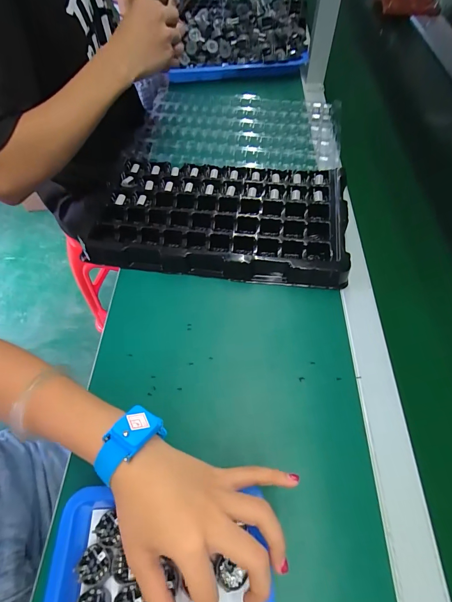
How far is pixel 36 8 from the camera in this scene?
42.4 centimetres

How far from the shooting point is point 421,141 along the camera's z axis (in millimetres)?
1594

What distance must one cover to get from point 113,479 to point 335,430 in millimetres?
213

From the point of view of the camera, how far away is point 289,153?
552mm

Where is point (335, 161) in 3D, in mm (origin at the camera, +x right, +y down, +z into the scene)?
(183, -233, 543)

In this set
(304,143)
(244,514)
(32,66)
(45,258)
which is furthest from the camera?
(45,258)

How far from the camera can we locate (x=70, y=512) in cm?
28.4

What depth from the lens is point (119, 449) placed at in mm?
246

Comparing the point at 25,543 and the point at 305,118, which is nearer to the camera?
the point at 25,543

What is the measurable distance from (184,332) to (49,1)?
1.608 feet

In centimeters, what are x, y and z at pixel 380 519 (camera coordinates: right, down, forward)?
(13.7, 19.4, 28.9)

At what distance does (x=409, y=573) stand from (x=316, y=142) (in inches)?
22.70

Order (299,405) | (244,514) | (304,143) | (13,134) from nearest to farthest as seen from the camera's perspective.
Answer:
1. (244,514)
2. (299,405)
3. (13,134)
4. (304,143)

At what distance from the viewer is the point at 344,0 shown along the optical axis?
1.943ft

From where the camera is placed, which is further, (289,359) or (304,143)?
(304,143)

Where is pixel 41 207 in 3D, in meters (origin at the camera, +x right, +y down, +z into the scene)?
(-0.825, -0.416, 1.453)

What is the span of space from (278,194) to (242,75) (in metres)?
0.395

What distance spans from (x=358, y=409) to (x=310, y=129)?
1.587ft

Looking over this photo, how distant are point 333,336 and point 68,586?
344 millimetres

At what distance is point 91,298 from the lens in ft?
3.186

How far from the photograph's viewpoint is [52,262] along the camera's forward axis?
51.52 inches

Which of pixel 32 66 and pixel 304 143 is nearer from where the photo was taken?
pixel 32 66

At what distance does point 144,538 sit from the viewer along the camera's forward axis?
0.736ft
